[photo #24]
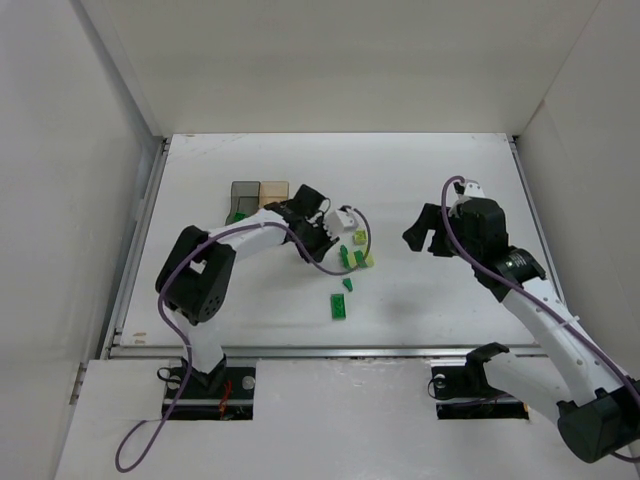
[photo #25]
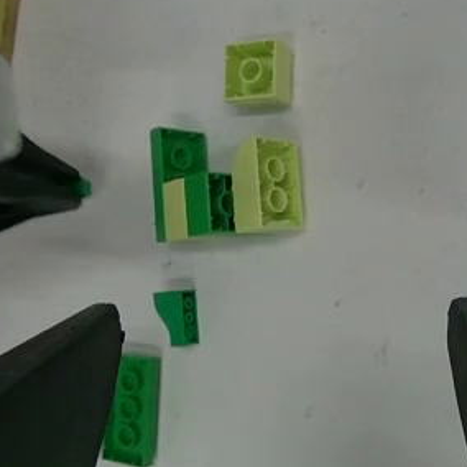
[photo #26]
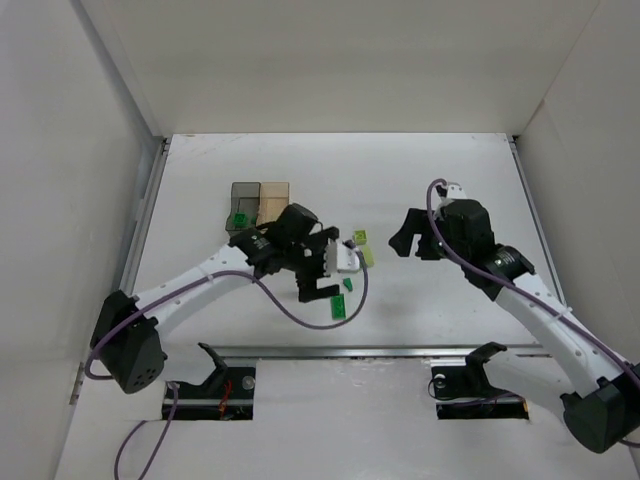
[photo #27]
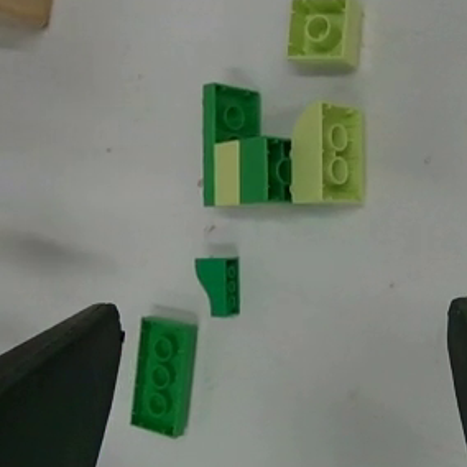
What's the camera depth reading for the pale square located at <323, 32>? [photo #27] 328 mm
